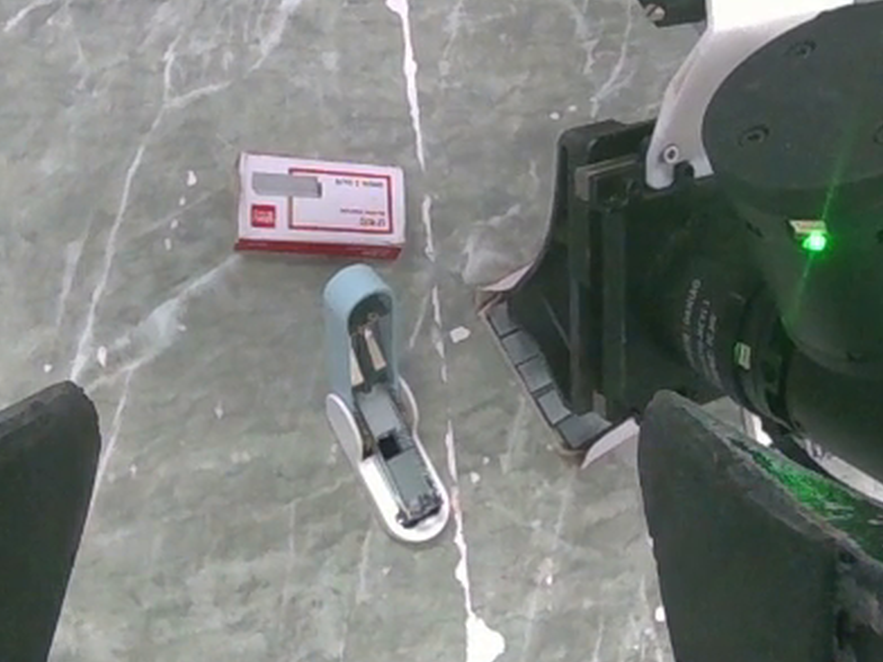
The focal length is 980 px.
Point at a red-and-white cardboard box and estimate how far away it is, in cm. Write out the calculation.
Position in the image: (323, 208)
Endpoints: (239, 201), (403, 212)
Span in pixels = √((403 − 239)² + (212 − 201)²) = 164 px
Real span ≈ 6.7 cm
Distance = focal length × real span ÷ span in pixels = 980 × 6.7 ÷ 164 = 40.0 cm
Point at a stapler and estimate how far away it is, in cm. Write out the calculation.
Position in the image: (368, 397)
Endpoints: (329, 420), (414, 397)
Span in pixels = √((414 − 329)² + (420 − 397)²) = 88 px
Real span ≈ 3.5 cm
Distance = focal length × real span ÷ span in pixels = 980 × 3.5 ÷ 88 = 39.0 cm
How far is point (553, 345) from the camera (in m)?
0.37
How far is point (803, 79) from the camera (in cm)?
20.2
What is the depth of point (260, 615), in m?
0.36
